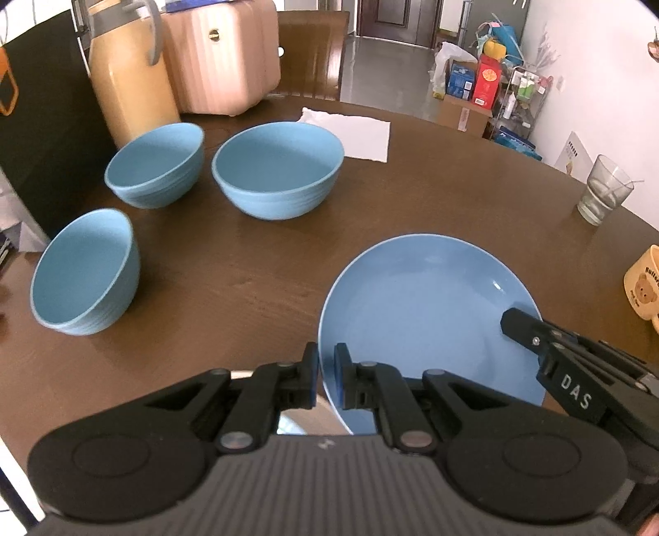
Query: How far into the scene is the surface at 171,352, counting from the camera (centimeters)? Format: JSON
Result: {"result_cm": 27.1}
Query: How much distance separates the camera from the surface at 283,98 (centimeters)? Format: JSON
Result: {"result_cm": 57.2}
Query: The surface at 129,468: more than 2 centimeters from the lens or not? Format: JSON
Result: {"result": true}
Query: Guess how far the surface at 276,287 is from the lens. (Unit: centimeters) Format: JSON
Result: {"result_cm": 31.6}
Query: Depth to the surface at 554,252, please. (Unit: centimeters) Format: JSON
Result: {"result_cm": 35.3}
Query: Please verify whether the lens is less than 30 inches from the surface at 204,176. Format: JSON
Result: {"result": true}
